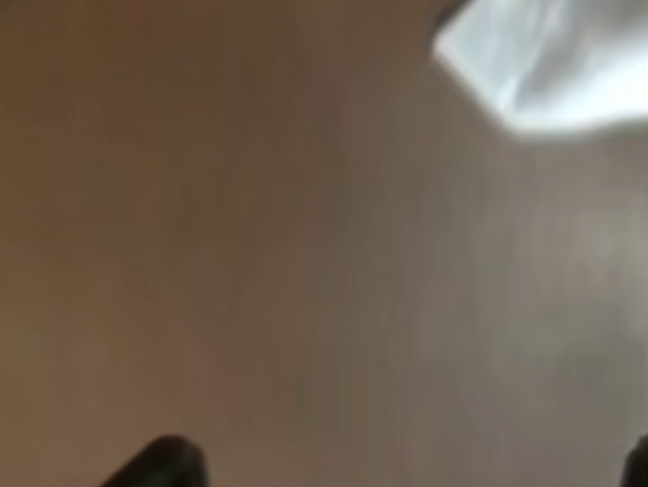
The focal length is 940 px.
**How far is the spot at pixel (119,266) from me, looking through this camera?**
The depth is 258mm.

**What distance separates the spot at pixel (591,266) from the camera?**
Approximately 215mm.

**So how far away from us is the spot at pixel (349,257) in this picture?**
Close to 235mm.

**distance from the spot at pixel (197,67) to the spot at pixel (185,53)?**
About 4mm.

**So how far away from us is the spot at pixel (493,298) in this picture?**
About 227mm from the camera.

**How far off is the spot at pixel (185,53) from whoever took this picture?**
Close to 227mm.

